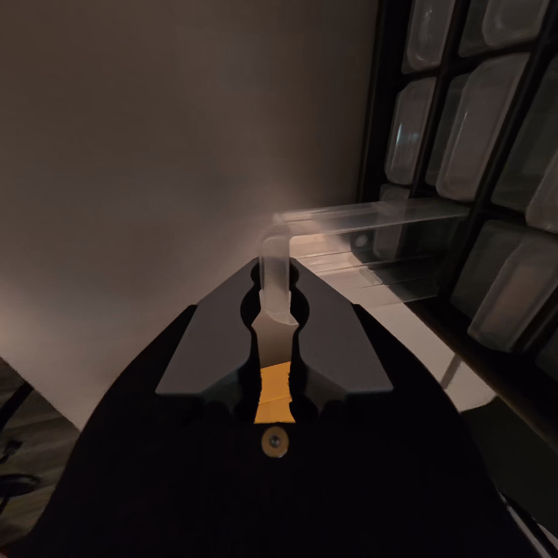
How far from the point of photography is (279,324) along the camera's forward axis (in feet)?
0.927

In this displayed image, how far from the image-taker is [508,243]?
10.5cm

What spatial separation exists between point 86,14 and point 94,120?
5.1 cm

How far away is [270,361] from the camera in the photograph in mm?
314

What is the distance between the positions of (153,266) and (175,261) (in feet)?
0.065

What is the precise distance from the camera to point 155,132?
6.43 inches

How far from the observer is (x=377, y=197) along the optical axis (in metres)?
0.199

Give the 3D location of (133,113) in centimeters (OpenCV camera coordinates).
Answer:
(-9.7, -11.0, 15.6)

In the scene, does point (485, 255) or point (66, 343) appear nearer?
point (485, 255)

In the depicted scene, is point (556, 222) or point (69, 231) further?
point (69, 231)

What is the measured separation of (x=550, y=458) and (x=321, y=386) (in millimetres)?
938

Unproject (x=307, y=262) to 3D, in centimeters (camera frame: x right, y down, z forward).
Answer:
(2.0, -1.2, 16.7)

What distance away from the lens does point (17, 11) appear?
12.5cm

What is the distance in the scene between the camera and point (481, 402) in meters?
0.535

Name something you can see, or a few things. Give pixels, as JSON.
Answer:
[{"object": "clear drawer", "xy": [377, 241]}]

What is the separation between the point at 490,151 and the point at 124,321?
0.302m

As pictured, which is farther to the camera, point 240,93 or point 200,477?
point 240,93

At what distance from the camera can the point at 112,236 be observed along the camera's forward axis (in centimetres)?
19.3
